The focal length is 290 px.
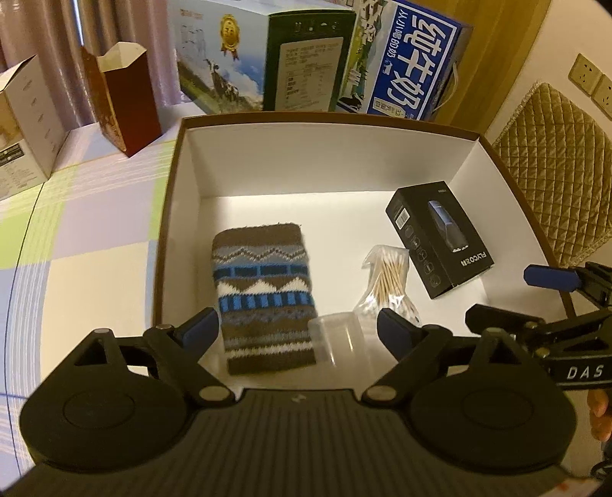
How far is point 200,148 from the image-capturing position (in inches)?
10.15

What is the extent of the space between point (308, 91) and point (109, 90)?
24.7 centimetres

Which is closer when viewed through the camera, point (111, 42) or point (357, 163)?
point (357, 163)

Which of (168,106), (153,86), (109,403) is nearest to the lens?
(109,403)

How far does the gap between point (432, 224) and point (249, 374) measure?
0.238 meters

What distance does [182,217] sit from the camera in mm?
220

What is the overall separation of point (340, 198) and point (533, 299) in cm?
26.0

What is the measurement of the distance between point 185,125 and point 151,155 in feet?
0.545

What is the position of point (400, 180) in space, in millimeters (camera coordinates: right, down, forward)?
(129, -80, 343)

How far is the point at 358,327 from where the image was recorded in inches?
9.65

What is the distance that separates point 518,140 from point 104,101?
2.940 ft

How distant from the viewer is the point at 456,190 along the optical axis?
0.347 meters

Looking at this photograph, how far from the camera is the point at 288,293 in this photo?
251 millimetres

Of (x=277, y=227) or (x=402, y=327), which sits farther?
(x=277, y=227)

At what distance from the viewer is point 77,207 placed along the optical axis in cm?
29.7

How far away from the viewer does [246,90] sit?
290 mm

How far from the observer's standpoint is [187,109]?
16.49 inches

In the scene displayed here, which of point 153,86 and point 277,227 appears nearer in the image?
point 277,227

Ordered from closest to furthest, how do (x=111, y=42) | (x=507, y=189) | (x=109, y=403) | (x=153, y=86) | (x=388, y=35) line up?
(x=109, y=403) < (x=507, y=189) < (x=388, y=35) < (x=111, y=42) < (x=153, y=86)

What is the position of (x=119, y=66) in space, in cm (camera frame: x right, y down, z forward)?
(-27.6, -27.0, 30.9)

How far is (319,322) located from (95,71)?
381mm

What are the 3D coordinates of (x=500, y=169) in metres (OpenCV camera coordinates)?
(0.233, -0.085, 0.262)

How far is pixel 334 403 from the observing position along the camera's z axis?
5.7 centimetres
